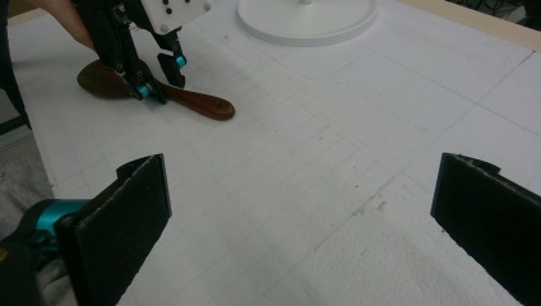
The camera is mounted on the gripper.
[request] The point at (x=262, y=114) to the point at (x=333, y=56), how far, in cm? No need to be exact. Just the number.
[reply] 13
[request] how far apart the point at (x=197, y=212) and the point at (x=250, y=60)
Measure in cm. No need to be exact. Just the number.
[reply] 21
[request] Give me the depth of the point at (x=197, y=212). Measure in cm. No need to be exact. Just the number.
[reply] 23
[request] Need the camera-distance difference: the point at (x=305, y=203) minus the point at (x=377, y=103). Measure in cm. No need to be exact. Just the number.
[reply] -6
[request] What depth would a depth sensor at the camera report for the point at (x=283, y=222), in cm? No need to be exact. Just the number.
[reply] 22
